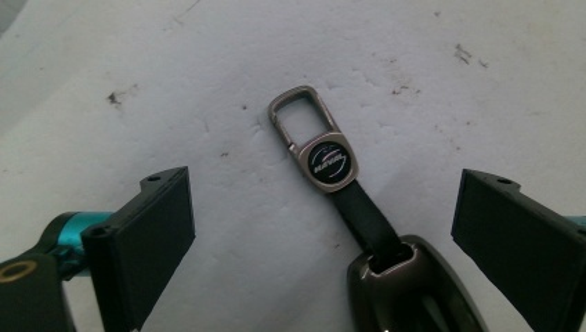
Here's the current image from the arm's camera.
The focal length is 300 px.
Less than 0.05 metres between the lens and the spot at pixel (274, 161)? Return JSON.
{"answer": false}

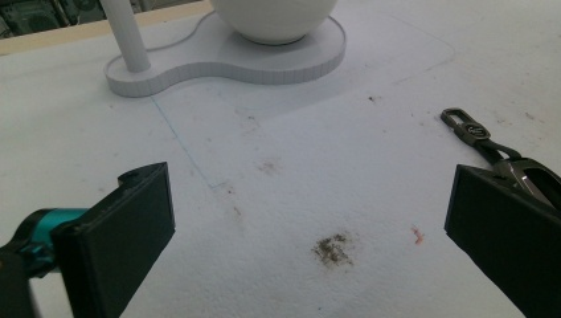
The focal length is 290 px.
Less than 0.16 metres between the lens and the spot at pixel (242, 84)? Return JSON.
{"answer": false}

